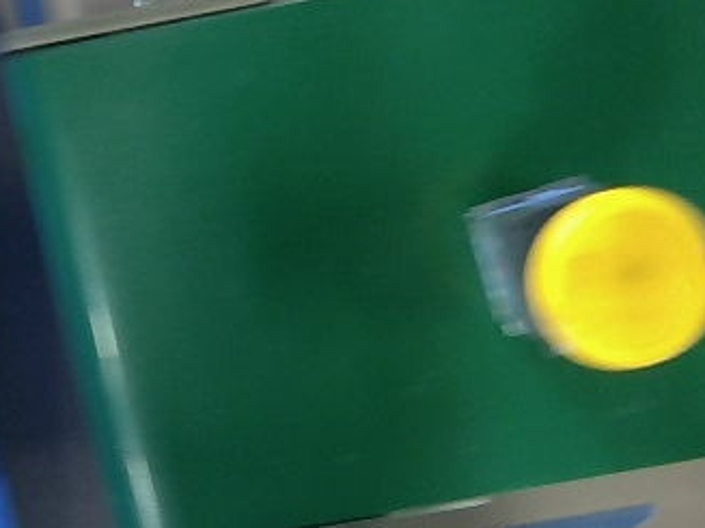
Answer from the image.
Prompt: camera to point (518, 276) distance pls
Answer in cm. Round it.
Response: about 28 centimeters

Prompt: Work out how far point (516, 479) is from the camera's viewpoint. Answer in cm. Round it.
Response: about 29 centimeters

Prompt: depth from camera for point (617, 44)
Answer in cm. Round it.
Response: about 29 centimeters

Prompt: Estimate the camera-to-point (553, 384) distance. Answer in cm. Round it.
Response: about 29 centimeters

